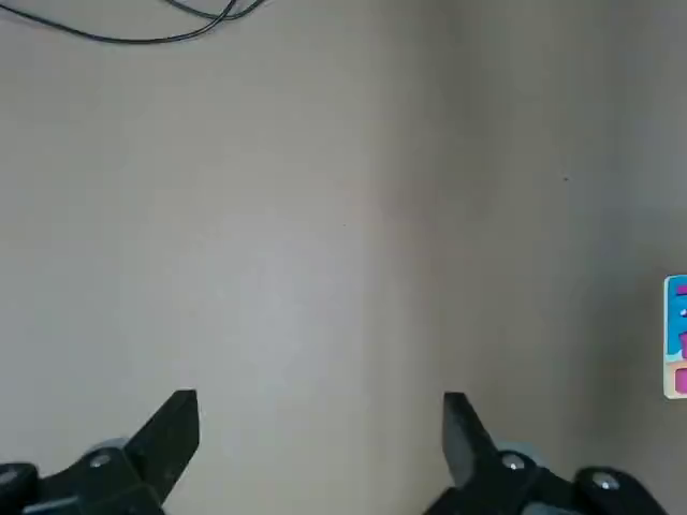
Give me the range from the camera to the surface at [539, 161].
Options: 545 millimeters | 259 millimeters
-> 545 millimeters
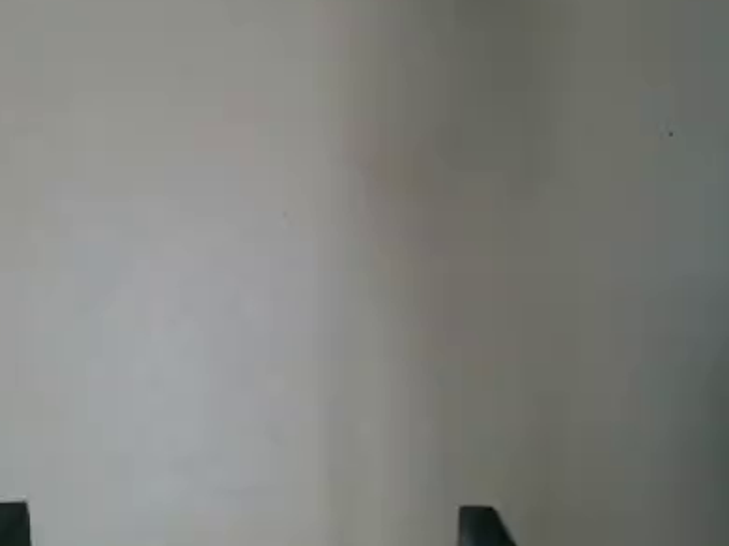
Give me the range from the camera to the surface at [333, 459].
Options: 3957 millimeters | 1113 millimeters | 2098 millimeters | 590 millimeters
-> 590 millimeters
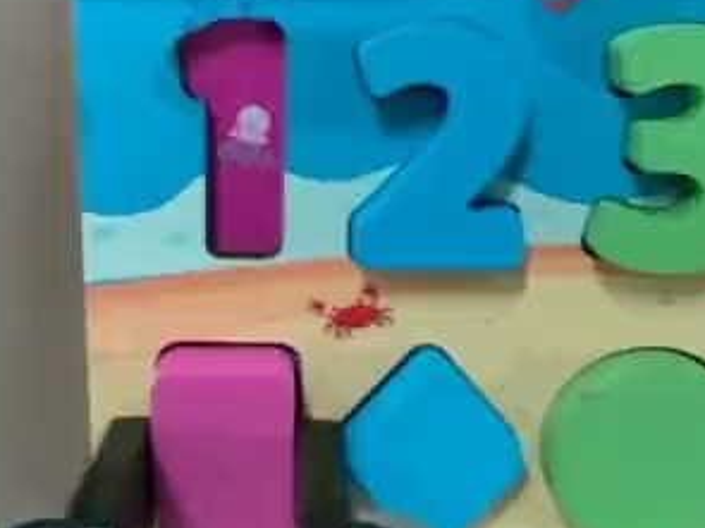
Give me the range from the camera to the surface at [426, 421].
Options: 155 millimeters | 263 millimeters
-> 155 millimeters
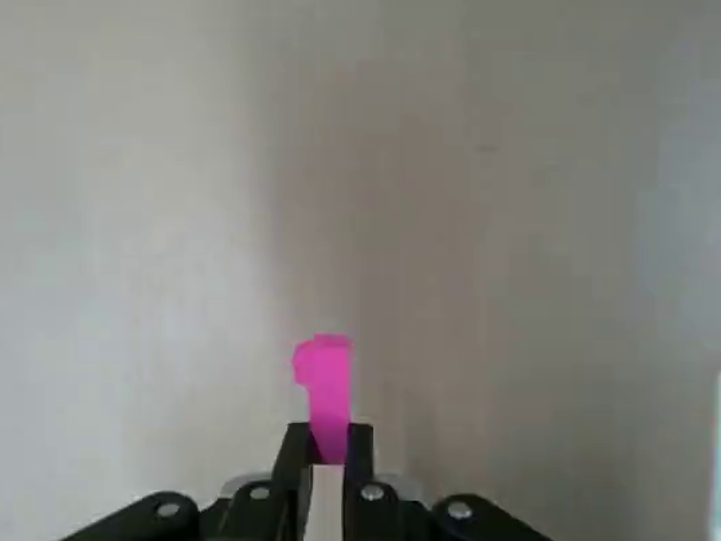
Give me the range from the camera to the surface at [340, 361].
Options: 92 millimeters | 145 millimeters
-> 145 millimeters
